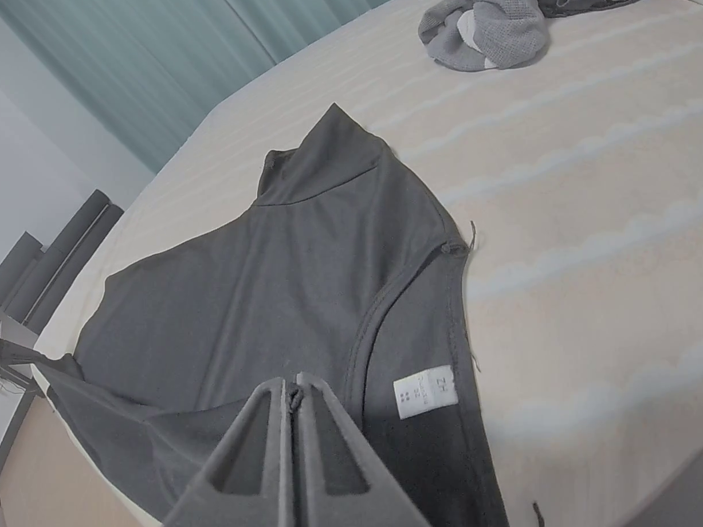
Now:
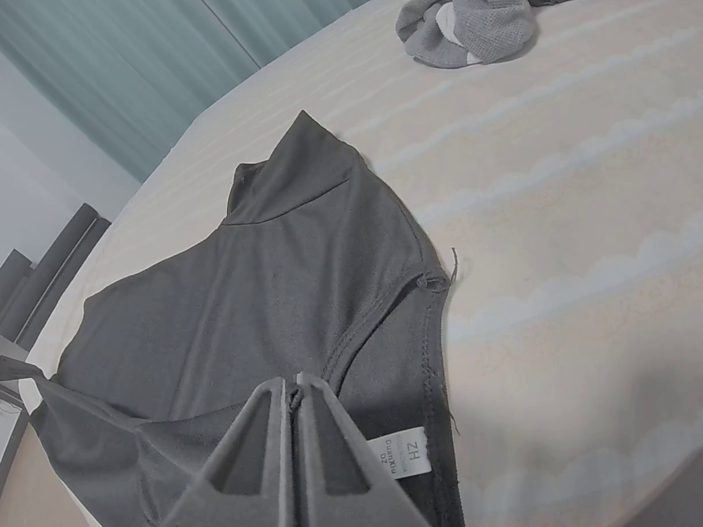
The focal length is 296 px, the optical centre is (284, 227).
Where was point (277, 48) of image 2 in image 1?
[293, 43]
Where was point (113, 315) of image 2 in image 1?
[138, 291]
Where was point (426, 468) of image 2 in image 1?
[454, 400]
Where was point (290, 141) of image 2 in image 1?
[321, 131]
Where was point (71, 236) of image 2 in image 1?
[83, 221]
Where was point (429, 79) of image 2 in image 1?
[450, 80]
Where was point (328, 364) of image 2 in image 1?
[363, 319]
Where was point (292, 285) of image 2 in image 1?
[327, 256]
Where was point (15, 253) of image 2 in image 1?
[27, 236]
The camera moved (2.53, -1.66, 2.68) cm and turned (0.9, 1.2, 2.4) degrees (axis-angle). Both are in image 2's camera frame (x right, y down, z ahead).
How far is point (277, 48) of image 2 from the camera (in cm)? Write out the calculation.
In image 1: (293, 43)
Lens distortion: too large to triangulate
Depth ≈ 142.7 cm
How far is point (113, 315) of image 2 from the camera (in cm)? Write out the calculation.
In image 1: (138, 291)
Lens distortion: too large to triangulate
Depth ≈ 40.4 cm
